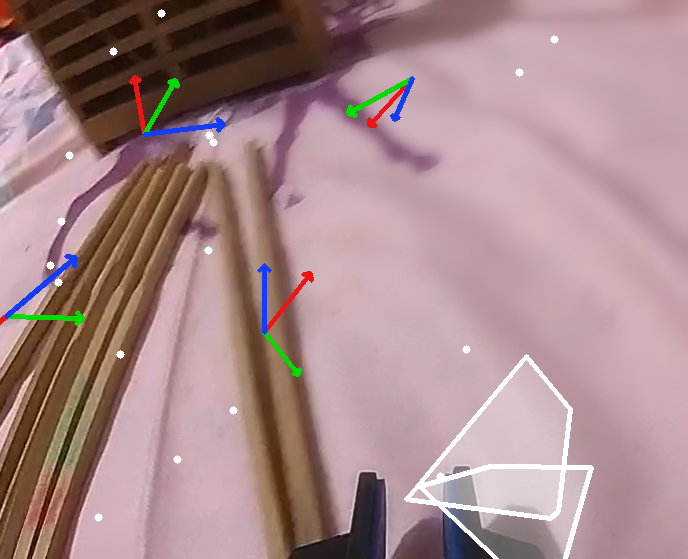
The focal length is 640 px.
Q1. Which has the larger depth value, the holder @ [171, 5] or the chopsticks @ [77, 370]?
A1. holder

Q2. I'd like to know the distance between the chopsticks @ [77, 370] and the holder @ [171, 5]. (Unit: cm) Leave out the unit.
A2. 18.2

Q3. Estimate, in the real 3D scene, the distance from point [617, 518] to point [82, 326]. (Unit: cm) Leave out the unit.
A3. 18.7

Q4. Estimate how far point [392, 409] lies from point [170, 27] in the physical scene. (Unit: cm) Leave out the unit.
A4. 23.4

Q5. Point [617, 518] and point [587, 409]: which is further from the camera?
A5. point [587, 409]

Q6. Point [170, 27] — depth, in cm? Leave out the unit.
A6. 29.4

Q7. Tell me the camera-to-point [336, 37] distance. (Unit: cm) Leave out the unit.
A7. 33.2

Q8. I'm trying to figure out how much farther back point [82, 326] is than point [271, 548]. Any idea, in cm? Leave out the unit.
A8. 8.6

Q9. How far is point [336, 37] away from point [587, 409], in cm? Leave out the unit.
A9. 26.3

